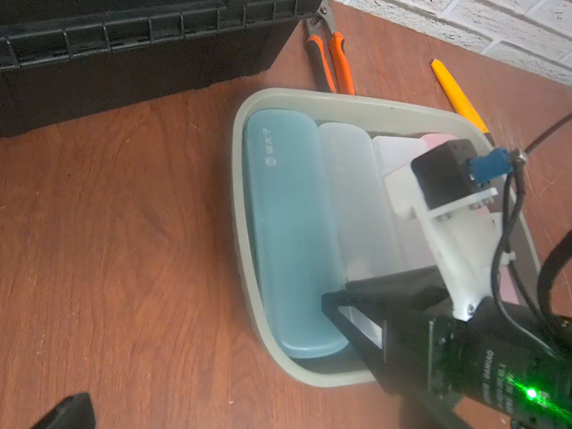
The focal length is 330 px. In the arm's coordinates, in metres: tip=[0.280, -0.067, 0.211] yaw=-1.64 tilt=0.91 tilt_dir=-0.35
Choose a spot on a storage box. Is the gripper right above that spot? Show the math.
Storage box: at (239, 218)
Spot straight below the gripper: (168, 375)
Error right in the image ≈ 0.038 m
Error up in the image ≈ 0.110 m
Image right, in the arm's axes = (cos(yaw), sin(yaw)) = (cos(-1.64), sin(-1.64)) = (-0.069, -0.998)
Image up, in the arm's axes = (-sin(yaw), cos(yaw)) = (0.998, -0.069)
Move = error right · image right + error up · image up = 0.038 · (-0.069, -0.998) + 0.110 · (0.998, -0.069) = (0.107, -0.046) m
New position = tip + move = (0.280, -0.067) + (0.107, -0.046) = (0.387, -0.113) m
Distance to move = √(0.107² + (-0.046)²) = 0.116 m
Lined up (within 0.02 m)? 0.116 ≥ 0.02, so no
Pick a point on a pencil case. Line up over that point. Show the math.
Pencil case: at (287, 238)
Spot straight below the gripper: (168, 375)
Error right in the image ≈ 0.098 m
Error up in the image ≈ 0.111 m
Image right, in the arm's axes = (cos(yaw), sin(yaw)) = (cos(-1.64), sin(-1.64)) = (-0.069, -0.998)
Image up, in the arm's axes = (-sin(yaw), cos(yaw)) = (0.998, -0.069)
Move = error right · image right + error up · image up = 0.098 · (-0.069, -0.998) + 0.111 · (0.998, -0.069) = (0.104, -0.105) m
New position = tip + move = (0.280, -0.067) + (0.104, -0.105) = (0.384, -0.172) m
Distance to move = √(0.104² + (-0.105)²) = 0.148 m
Already lined up (within 0.02 m)? 0.148 ≥ 0.02, so no
